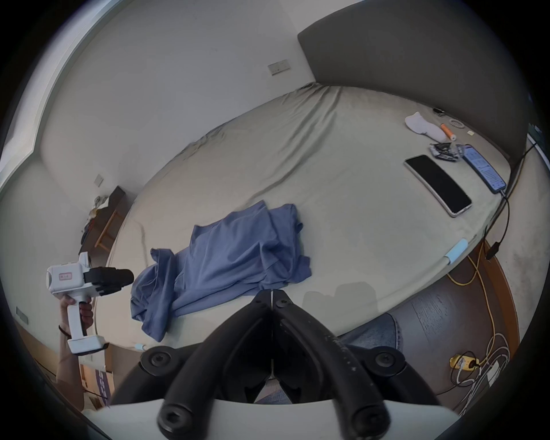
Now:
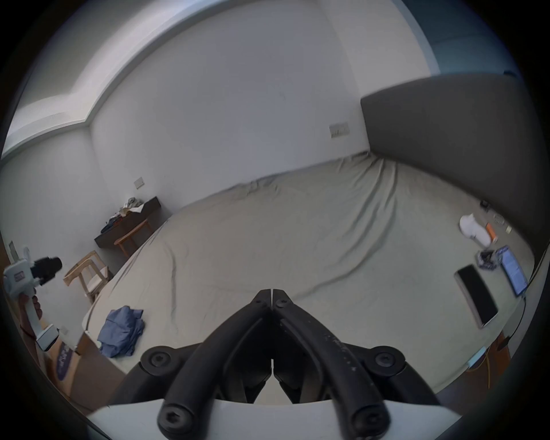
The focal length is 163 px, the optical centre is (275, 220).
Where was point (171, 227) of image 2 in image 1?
[137, 206]
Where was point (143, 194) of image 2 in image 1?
[105, 188]
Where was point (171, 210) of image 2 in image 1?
[135, 192]
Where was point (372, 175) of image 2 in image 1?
[314, 99]
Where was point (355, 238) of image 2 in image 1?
[291, 150]
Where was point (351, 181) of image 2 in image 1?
[292, 108]
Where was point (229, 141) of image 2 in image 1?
[171, 106]
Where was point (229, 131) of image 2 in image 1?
[167, 97]
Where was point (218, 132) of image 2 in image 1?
[157, 102]
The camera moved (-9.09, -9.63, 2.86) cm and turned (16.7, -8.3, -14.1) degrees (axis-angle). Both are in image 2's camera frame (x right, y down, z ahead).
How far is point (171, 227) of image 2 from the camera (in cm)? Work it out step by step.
Match in image 1: (137, 206)
Lens distortion: too large to triangulate
Depth by eye ≈ 109.0 cm
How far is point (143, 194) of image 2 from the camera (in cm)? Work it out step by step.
Match in image 1: (105, 188)
Lens distortion: too large to triangulate
Depth by eye ≈ 153.1 cm
